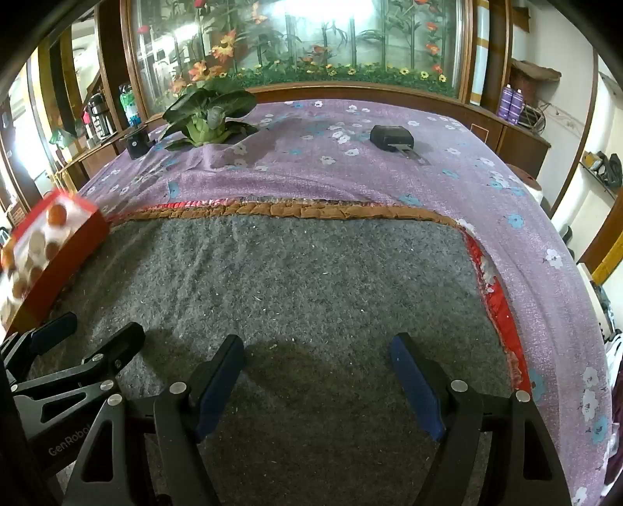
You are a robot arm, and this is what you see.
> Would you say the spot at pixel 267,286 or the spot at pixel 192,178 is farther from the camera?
the spot at pixel 192,178
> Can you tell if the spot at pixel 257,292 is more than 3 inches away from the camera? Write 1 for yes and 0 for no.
1
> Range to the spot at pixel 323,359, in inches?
4.5 inches
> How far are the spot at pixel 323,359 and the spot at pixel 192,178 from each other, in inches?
8.9 inches
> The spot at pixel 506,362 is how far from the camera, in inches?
3.9 inches
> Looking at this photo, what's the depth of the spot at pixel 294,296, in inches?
5.4 inches
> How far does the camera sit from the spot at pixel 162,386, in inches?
4.1 inches
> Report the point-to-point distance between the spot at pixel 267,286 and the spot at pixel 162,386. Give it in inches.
3.5 inches
